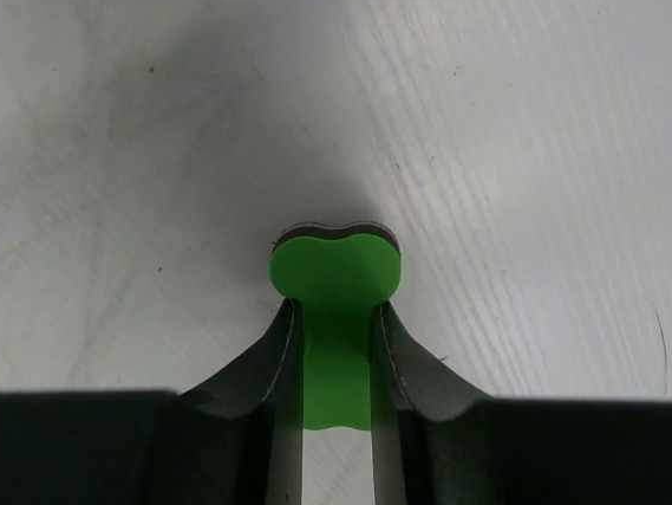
Q: distance between the point at <569, 125> and the point at <647, 54>? Measure in cm.
About 3.0 centimeters
How far from the camera would you say the green bone-shaped eraser at <337, 270> is? Measure in cm.
About 14.4 centimeters
The point at <194, 222> is how far from the camera? Measure in cm.
About 15.2 centimeters
